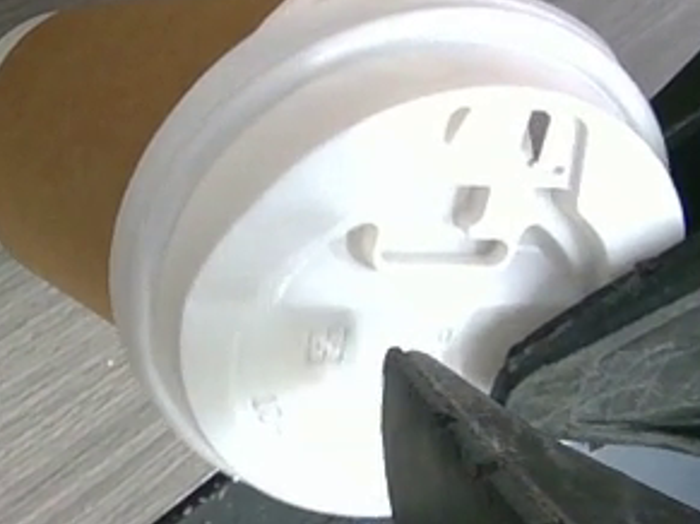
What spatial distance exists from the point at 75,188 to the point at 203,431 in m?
0.053

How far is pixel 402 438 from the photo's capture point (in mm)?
133

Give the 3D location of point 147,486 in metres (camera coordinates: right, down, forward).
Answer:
(-0.059, 0.065, 0.296)

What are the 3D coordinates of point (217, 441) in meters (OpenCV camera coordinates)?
(-0.020, 0.026, 0.152)

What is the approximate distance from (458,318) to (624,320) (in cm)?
2.3

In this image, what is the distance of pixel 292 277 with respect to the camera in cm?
14.6

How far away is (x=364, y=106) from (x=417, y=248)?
0.026m

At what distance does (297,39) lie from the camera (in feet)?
0.467

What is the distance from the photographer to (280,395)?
0.503 ft

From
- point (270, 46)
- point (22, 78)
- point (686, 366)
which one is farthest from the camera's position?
point (22, 78)

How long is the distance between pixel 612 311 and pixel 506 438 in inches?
2.16

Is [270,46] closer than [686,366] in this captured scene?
Yes

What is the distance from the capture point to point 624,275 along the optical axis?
16.2 cm

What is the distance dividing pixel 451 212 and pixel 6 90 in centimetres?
10.7

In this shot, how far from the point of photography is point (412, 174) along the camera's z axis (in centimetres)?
14.2

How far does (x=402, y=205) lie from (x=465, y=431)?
0.145 feet

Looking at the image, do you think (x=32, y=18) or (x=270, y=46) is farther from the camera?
(x=32, y=18)

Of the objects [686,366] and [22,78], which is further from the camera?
[22,78]

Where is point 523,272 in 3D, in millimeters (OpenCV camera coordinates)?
(25, 2, 159)

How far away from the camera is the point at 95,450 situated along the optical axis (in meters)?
0.277

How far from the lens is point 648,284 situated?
15.7 cm

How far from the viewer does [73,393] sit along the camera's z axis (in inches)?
10.45

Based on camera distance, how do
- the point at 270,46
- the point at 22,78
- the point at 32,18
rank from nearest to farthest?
the point at 270,46
the point at 22,78
the point at 32,18
